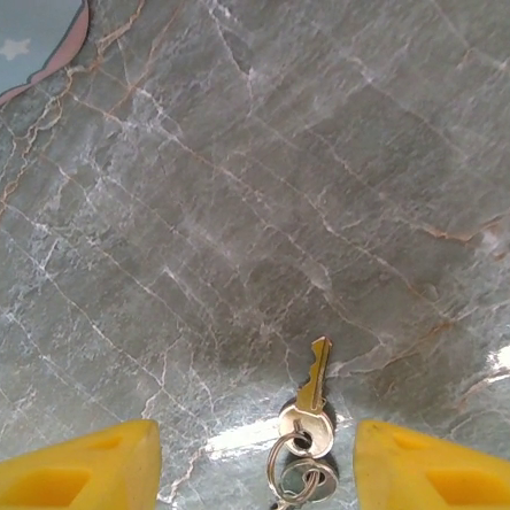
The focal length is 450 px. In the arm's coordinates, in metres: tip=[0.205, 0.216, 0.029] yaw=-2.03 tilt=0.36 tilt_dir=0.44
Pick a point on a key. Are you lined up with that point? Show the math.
Key: at (313, 377)
Spot straight below the gripper: (277, 400)
Error right in the image ≈ 0.009 m
Error up in the image ≈ 0.008 m
Image right, in the arm's axes = (cos(yaw), sin(yaw)) = (cos(-2.03), sin(-2.03)) = (-0.443, -0.896)
Image up, in the arm's axes = (-sin(yaw), cos(yaw)) = (0.896, -0.443)
Move = error right · image right + error up · image up = 0.009 · (-0.443, -0.896) + 0.008 · (0.896, -0.443) = (0.003, -0.012) m
New position = tip + move = (0.205, 0.216) + (0.003, -0.012) = (0.208, 0.204) m
Length of the move = √(0.003² + (-0.012)²) = 0.012 m
Lined up (within 0.02 m)? 0.012 < 0.02, so yes
